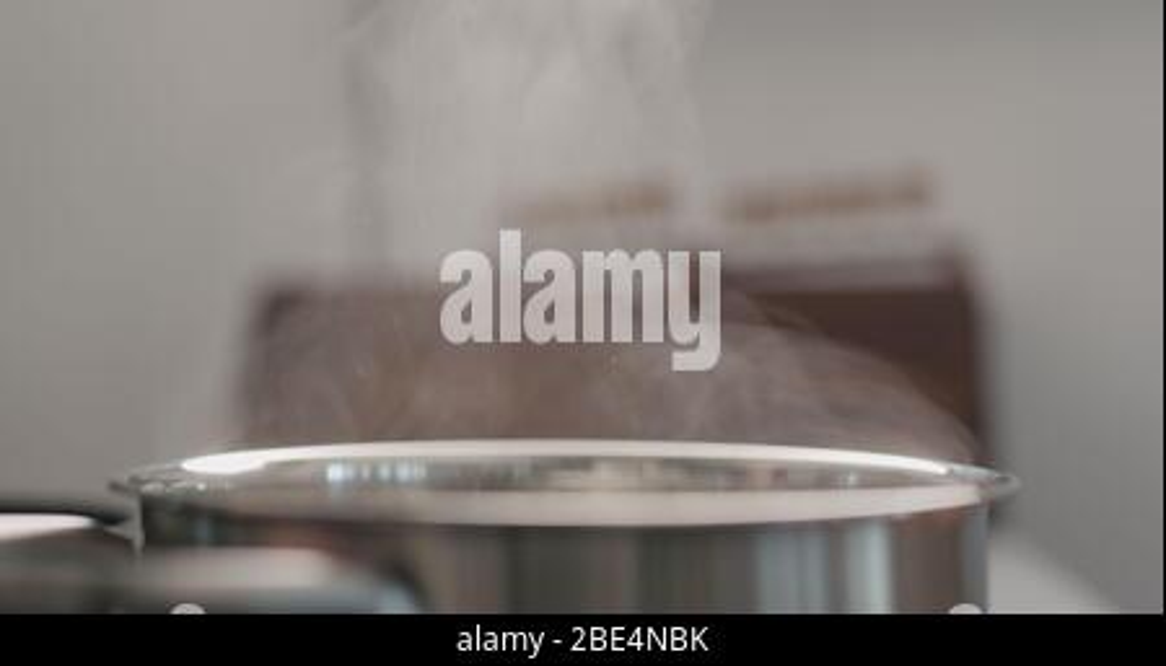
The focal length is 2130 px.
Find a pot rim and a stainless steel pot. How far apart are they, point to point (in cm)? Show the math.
Pot rim: pixel (555, 501), depth ≈ 48.9 cm
Stainless steel pot: pixel (599, 519), depth ≈ 48.9 cm
Offset across the image ≈ 1.1 cm
Depth offset = 48.9 - 48.9 = 0.0 cm
Distance = √(offset across the image² + depth offset²) = √(1.1² + 0.0²) = 1.1 cm
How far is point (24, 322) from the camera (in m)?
0.625
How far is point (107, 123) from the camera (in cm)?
63.5
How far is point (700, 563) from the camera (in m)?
0.495
